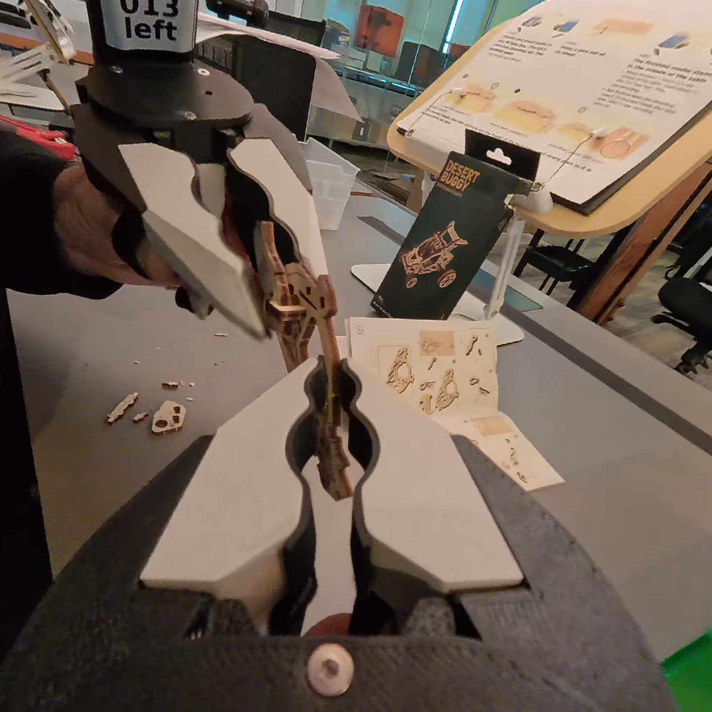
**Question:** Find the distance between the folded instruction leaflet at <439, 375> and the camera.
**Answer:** Around 36.1 cm

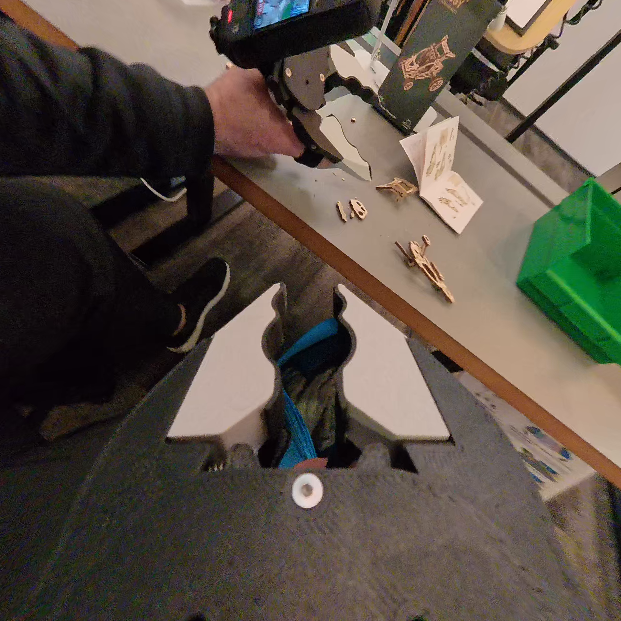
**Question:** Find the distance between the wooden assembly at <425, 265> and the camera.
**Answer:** Around 34.3 cm

